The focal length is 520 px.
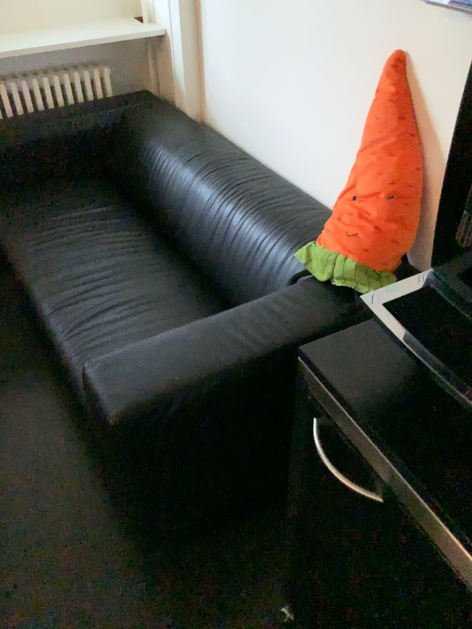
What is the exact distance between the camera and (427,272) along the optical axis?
0.68 m

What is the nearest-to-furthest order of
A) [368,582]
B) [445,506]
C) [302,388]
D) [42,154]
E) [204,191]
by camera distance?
[445,506], [368,582], [302,388], [204,191], [42,154]

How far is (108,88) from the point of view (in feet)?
8.42

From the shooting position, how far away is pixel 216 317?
1.23 metres

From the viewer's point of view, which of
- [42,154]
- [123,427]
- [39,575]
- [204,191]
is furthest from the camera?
[42,154]

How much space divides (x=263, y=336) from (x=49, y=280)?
899 mm

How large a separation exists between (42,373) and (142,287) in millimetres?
582

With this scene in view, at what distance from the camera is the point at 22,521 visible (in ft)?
4.97

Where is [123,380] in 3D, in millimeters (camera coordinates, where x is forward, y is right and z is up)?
(1051, -225, -147)

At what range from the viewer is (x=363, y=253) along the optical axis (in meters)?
1.20

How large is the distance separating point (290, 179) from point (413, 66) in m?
0.64

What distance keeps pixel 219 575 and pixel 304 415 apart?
2.47ft

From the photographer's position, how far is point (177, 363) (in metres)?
1.09

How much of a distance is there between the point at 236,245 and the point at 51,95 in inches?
55.2

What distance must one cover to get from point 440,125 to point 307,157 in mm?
551

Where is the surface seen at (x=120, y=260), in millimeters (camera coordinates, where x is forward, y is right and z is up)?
(1816, -398, 165)

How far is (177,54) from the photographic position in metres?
2.29

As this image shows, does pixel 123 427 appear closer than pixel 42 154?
Yes

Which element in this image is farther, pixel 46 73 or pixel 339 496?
pixel 46 73

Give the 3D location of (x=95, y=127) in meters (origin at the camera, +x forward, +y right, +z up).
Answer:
(2.25, -0.60, 0.78)

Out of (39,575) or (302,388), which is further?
(39,575)

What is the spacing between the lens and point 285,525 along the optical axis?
147 cm

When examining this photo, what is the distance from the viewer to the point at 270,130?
1783mm
